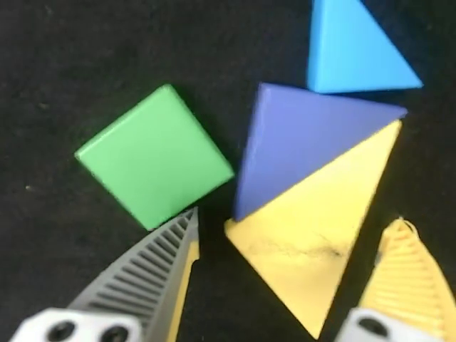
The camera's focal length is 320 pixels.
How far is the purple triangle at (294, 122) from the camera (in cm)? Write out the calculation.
Physical size ≈ 3.3 cm
Edge pixels: (269, 83), (322, 166)
Size in pixels = √((322 − 269)² + (166 − 83)²) = 98 px
Distance from the camera = focal length × physical size ÷ size in pixels = 320 × 3.3 ÷ 98 = 10.8 cm
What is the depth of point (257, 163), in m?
0.106
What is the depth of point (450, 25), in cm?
10.3
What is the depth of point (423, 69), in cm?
10.7
